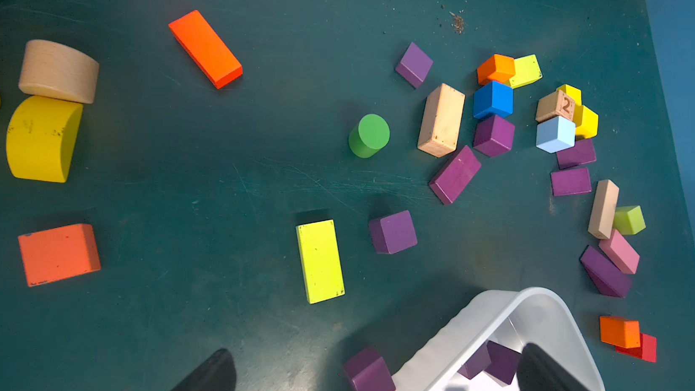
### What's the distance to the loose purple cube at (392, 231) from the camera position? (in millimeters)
241 mm

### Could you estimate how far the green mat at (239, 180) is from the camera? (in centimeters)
22.8 cm

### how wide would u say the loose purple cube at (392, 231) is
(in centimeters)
3.8 cm

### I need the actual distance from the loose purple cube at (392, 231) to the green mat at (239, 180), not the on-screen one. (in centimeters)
13.1 cm

